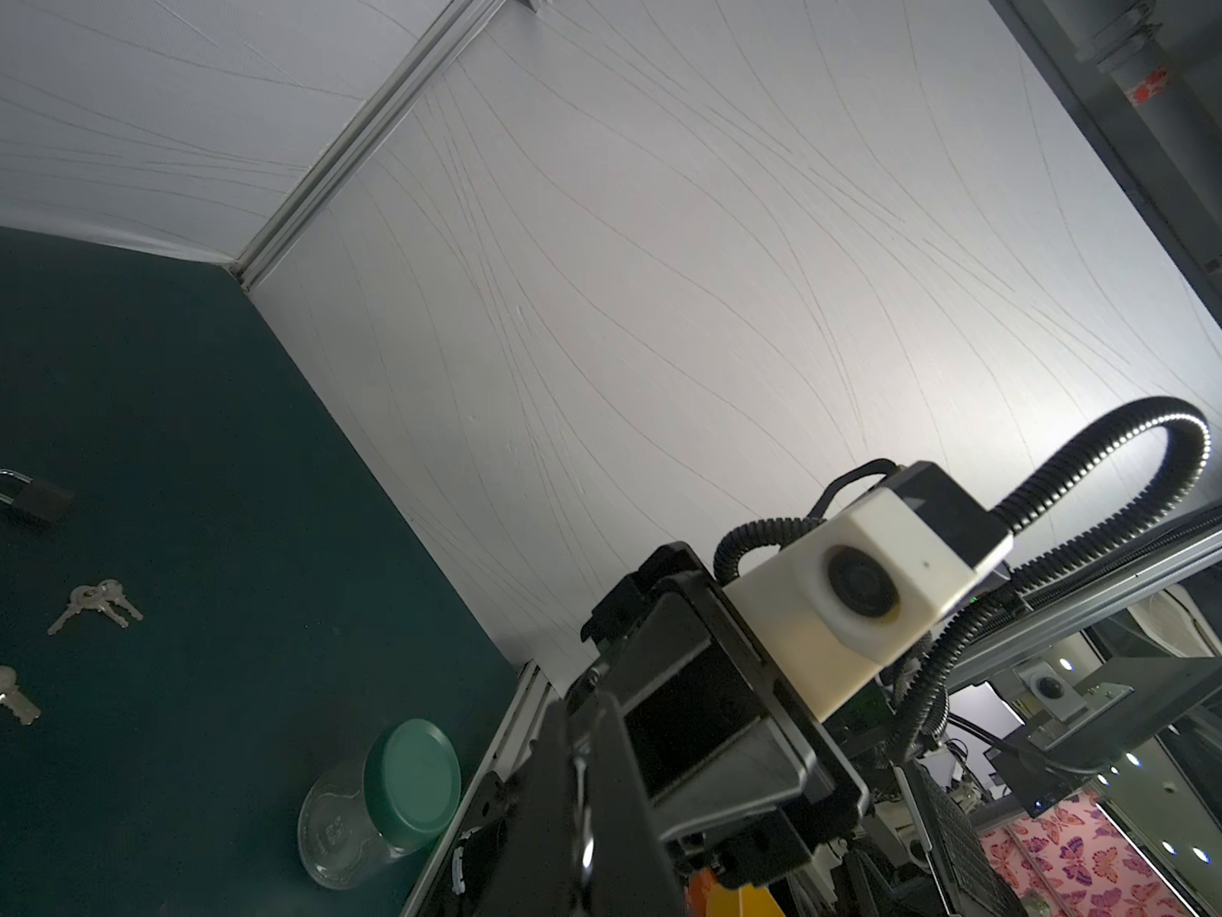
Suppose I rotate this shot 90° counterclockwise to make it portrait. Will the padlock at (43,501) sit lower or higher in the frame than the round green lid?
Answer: lower
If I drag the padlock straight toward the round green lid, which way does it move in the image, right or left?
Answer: right
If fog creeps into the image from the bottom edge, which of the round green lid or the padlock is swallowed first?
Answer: the round green lid
